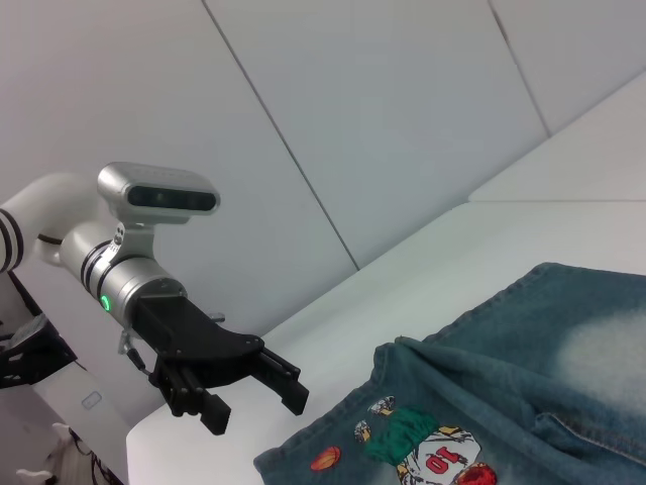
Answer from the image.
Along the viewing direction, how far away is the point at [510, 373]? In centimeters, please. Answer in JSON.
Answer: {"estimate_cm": 43.0}
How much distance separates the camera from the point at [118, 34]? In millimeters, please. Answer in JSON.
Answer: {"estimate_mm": 794}
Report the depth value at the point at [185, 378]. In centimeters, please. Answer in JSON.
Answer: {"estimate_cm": 44.5}
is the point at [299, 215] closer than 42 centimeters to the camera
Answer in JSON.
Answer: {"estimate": false}
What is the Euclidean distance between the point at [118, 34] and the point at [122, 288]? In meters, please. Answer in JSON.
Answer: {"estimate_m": 0.418}
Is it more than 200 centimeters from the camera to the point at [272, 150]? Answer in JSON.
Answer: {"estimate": false}
